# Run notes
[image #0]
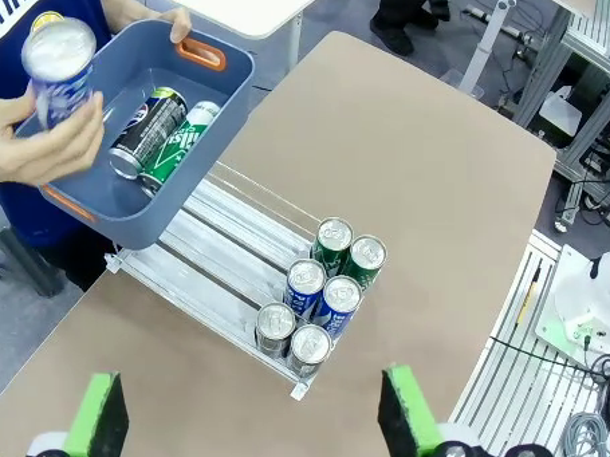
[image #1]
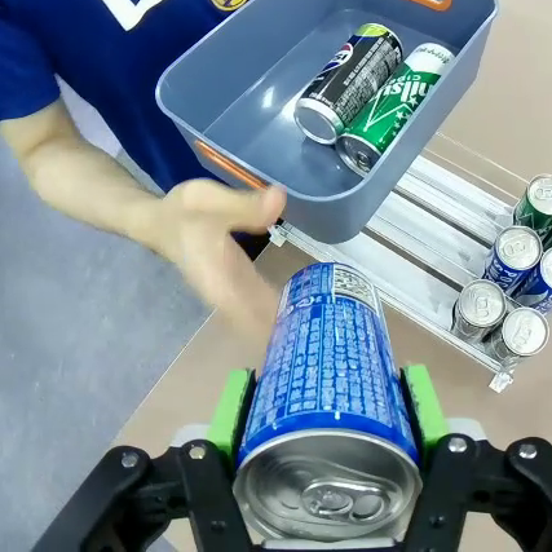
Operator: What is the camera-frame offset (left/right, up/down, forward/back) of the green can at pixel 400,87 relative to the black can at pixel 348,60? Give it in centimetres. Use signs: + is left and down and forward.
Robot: (-4.5, 2.9, -1.0)
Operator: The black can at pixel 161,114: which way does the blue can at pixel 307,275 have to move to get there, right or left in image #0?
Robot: left
